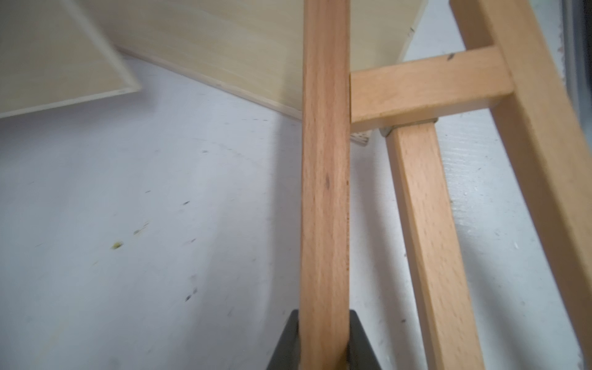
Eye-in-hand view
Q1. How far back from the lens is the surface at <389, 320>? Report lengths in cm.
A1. 12.8cm

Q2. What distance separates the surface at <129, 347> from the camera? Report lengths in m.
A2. 0.147m

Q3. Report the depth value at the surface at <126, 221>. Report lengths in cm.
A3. 16.6cm

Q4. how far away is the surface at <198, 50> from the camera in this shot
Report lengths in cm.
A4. 18.5cm

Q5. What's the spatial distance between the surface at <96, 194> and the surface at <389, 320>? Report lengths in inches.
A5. 9.7in

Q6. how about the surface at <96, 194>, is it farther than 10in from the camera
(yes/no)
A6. no

